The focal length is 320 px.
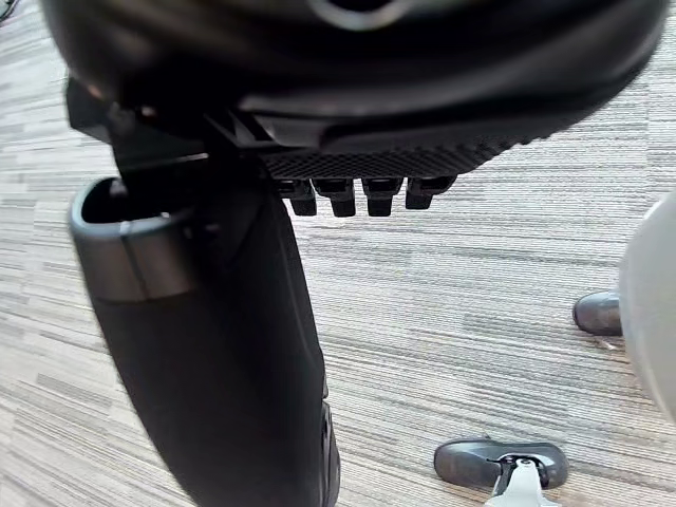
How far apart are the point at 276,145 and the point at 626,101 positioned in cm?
69.7

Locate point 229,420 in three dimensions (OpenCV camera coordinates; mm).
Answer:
(-23, 33, 65)

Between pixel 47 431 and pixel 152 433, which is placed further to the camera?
pixel 47 431

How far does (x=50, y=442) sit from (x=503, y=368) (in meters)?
1.09

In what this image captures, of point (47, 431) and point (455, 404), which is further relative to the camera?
point (47, 431)

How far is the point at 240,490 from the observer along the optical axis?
0.244 feet

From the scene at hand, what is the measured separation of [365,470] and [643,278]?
0.53m

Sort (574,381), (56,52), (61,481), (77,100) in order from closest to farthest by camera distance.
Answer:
(77,100) < (574,381) < (61,481) < (56,52)

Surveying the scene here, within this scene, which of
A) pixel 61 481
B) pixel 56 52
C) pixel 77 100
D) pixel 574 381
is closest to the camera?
pixel 77 100

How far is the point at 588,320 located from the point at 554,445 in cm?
19.4

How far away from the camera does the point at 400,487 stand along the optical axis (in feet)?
1.75

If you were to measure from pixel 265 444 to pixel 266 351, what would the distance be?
0.02 meters

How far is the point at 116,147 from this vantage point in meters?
0.05

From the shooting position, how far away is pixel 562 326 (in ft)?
1.63

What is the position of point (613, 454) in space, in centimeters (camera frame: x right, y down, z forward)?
(38.8, 28.5, 45.2)

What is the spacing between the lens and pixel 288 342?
7.1cm

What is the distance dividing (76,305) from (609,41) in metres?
1.11

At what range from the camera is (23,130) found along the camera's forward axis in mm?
1094

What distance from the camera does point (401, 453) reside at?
21.27 inches

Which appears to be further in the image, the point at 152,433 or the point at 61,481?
the point at 61,481

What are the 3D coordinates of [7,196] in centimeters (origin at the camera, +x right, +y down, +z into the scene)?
(-114.2, -20.6, 105.6)

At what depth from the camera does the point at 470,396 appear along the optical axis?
52.0cm

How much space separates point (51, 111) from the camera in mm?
1050
